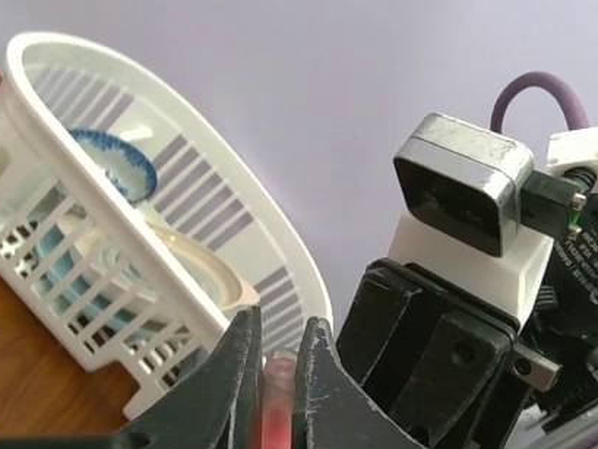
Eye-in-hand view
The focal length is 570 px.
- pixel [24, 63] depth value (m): 0.500
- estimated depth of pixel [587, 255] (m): 0.235
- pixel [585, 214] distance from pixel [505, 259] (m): 0.061
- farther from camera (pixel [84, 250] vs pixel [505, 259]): pixel [84, 250]
